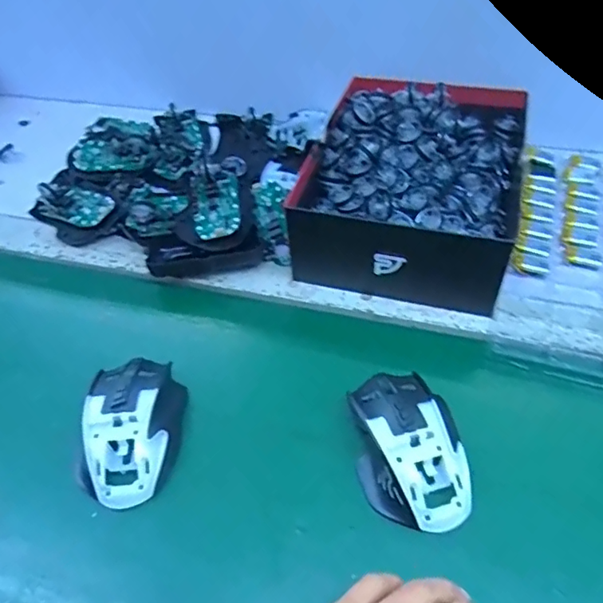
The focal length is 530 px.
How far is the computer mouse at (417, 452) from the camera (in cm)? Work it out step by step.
Edge pixels: (412, 372), (434, 533)
Real span ≈ 11.6 cm
Apparent span = √((434 - 412)² + (533 - 372)²) = 162 px
Depth = focal length · real span / apparent span = 530 · 11.6 / 162 = 38.0 cm
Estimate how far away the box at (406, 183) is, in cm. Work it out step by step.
Edge pixels: (284, 202), (520, 202)
Real span ≈ 23.3 cm
Apparent span = 520 - 284 = 236 px
Depth = focal length · real span / apparent span = 530 · 23.3 / 236 = 52.3 cm
